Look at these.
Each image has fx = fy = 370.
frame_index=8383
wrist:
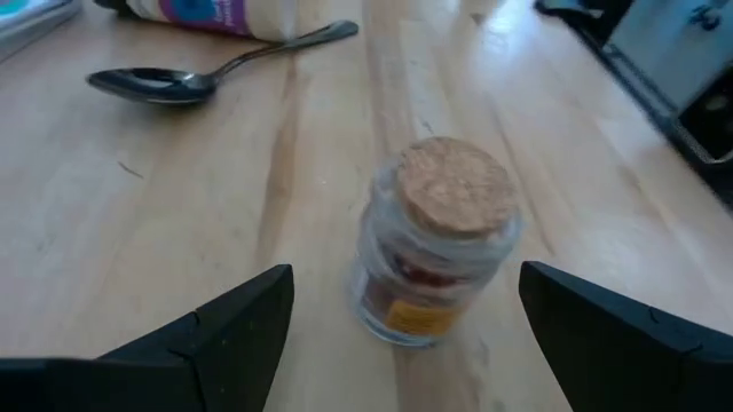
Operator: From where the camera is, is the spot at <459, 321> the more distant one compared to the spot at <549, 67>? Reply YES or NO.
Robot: NO
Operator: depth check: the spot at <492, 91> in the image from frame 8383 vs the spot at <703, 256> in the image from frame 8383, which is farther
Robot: the spot at <492, 91> in the image from frame 8383
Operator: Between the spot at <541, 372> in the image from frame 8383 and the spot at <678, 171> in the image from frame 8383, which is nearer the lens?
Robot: the spot at <541, 372> in the image from frame 8383
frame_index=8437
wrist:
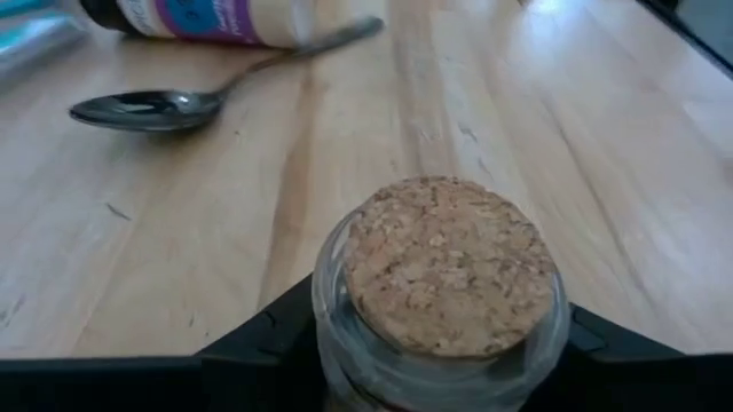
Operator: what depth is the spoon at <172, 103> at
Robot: 0.170 meters
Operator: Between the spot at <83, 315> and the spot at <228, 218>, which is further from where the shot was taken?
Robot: the spot at <228, 218>
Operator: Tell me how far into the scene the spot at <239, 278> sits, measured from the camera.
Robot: 0.127 meters
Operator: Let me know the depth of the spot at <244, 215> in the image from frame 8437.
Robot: 0.146 meters
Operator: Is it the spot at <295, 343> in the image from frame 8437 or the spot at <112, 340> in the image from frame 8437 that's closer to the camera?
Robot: the spot at <295, 343> in the image from frame 8437
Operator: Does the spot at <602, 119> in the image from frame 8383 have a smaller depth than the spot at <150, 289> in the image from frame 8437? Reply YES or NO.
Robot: NO
